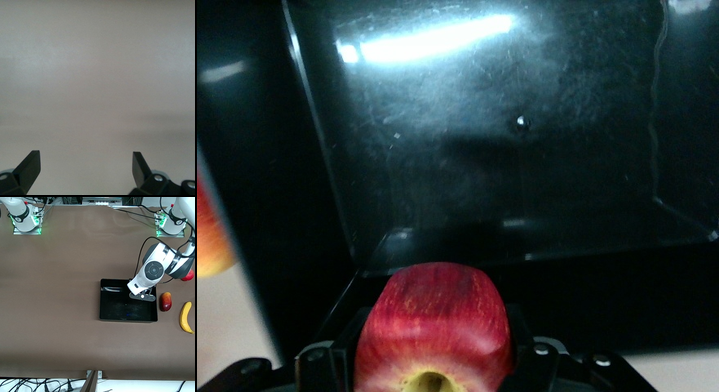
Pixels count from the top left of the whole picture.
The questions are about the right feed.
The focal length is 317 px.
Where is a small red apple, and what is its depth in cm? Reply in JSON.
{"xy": [433, 319], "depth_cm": 11.5}
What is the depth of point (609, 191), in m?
0.240
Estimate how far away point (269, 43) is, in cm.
19.0
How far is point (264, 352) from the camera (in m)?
0.292
